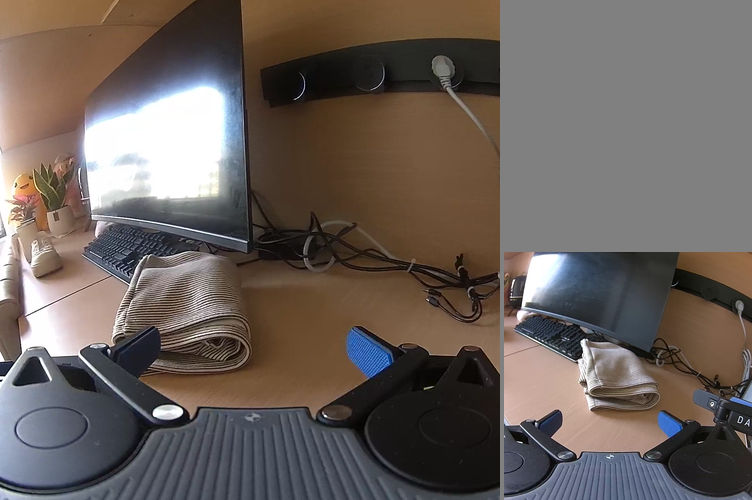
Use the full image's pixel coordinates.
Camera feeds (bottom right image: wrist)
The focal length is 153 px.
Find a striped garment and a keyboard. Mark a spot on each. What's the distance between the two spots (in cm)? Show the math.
Striped garment: pixel (617, 377), depth: about 31.6 cm
Keyboard: pixel (551, 336), depth: about 52.6 cm
Gap in the image plane: about 27.3 cm
Depth gap = 52.6 - 31.6 = 21.0 cm
Distance = sqrt(gap in the image plane^2 + depth gap^2) = sqrt(27.3^2 + 21.0^2) = 34.4 cm
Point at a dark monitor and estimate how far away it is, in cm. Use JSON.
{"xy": [601, 290], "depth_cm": 41.8}
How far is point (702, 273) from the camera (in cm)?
36.8
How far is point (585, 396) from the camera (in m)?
0.346
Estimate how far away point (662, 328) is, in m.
0.548
